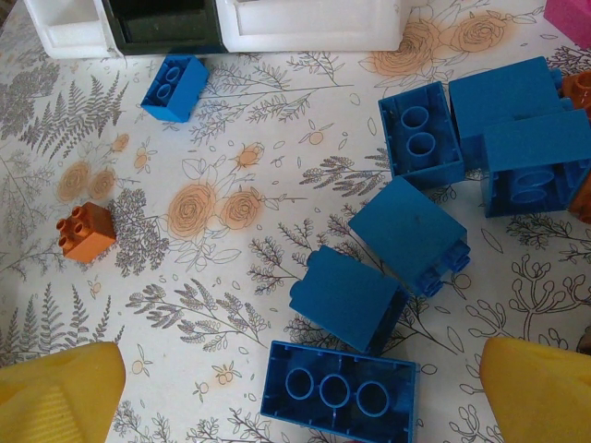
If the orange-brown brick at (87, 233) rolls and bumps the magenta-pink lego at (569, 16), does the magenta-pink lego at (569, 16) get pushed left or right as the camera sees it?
right
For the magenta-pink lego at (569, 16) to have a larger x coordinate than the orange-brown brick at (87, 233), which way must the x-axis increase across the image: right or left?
right
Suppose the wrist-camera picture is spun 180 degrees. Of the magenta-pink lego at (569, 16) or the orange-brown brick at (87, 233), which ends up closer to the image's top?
the orange-brown brick
